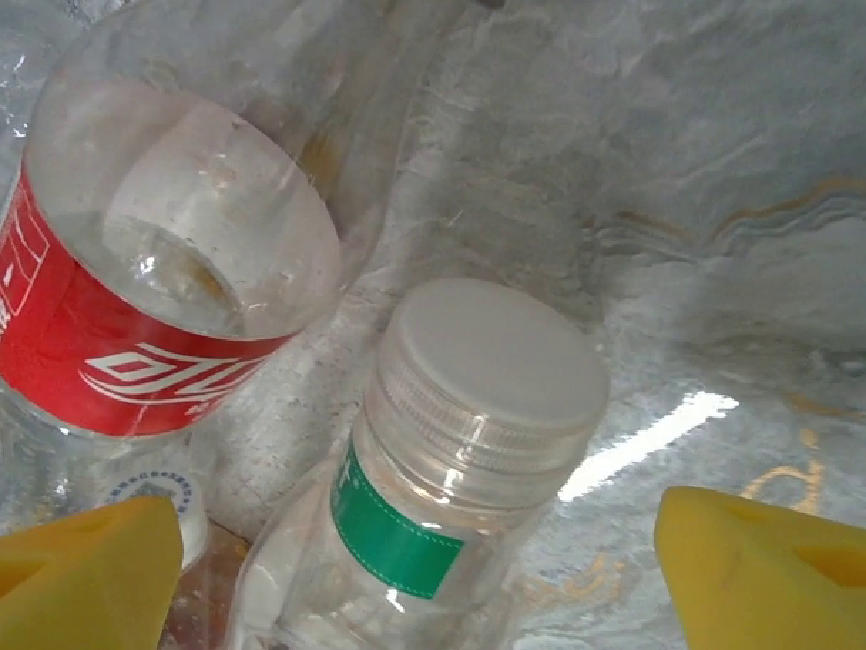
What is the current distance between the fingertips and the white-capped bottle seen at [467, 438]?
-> 0.022 m
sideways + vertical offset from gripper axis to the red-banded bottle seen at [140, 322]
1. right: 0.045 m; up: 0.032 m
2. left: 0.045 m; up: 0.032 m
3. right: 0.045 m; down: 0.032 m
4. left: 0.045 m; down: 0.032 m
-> 2. left: 0.045 m; up: 0.032 m
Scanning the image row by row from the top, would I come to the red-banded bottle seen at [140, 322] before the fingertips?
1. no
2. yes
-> 2. yes
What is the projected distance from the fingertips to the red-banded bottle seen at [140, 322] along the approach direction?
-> 0.011 m
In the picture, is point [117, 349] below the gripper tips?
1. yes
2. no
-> 2. no
